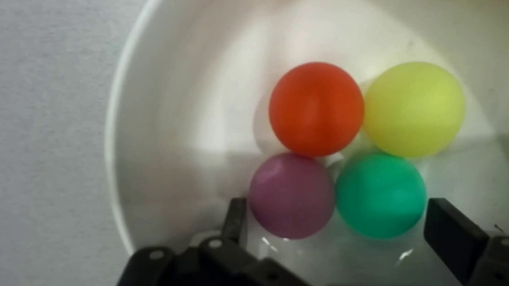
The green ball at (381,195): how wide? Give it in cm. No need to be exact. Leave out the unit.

4

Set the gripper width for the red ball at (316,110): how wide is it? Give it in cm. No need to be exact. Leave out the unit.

4

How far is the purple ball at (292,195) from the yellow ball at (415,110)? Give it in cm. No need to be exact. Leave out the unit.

6

